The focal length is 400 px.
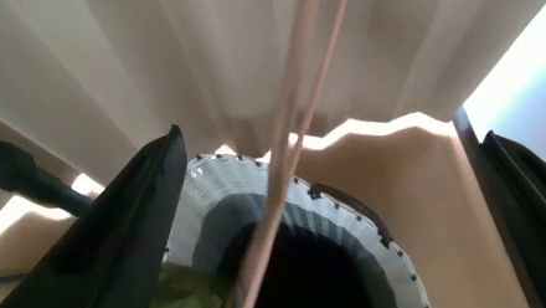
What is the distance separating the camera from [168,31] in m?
0.645

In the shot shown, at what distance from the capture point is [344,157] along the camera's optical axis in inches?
41.04

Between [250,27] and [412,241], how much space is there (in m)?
0.648

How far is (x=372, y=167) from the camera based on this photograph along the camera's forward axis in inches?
40.80

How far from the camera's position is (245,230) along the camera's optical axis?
2.866 feet

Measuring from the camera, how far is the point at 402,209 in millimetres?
1006

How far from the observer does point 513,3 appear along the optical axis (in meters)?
0.697

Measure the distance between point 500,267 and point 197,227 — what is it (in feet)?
2.466

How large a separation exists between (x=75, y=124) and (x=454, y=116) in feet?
3.000

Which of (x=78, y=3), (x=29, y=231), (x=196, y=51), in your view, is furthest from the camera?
(x=29, y=231)

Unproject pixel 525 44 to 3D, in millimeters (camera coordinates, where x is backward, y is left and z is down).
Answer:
(-783, -515, -225)

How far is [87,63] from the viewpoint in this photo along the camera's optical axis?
658 millimetres

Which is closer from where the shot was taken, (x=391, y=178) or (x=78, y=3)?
(x=78, y=3)

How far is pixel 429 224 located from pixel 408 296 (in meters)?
0.447

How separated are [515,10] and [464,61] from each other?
0.182 m

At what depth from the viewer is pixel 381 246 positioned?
589mm

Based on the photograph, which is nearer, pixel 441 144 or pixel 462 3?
pixel 462 3

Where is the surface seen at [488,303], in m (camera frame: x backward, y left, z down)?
(-0.931, -0.526, 0.366)

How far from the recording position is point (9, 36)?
1.819 feet

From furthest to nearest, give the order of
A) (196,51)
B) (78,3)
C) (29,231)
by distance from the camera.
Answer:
(29,231)
(196,51)
(78,3)

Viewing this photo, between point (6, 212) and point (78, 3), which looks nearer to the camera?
point (78, 3)

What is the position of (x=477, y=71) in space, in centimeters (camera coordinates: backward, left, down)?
(-88.4, -46.5, -18.8)
